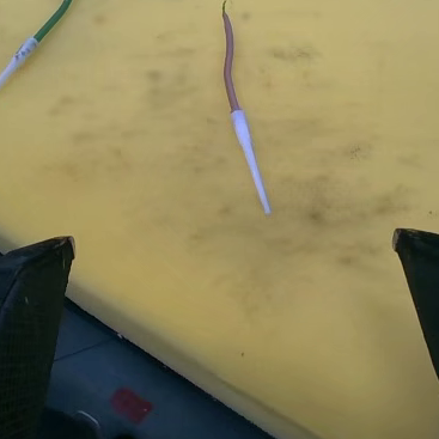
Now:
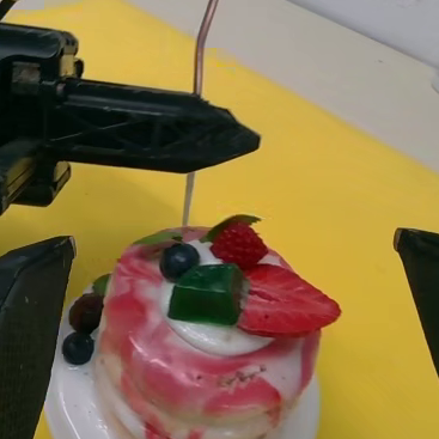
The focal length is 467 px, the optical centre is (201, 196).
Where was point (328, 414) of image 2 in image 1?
out of view
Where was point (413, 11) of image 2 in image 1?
out of view
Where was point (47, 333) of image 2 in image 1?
on the gripper
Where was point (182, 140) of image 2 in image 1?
out of view
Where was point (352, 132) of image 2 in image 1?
out of view
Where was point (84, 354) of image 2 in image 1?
out of view
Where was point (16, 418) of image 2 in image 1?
on the gripper
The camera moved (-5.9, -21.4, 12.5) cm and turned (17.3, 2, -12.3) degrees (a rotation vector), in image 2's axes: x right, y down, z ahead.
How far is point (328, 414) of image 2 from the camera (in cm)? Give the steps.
Same point in image 1: out of view, so can't triangulate
Depth: about 20.9 cm
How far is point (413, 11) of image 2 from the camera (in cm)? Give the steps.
Same point in image 1: out of view, so can't triangulate
Depth: about 62.2 cm
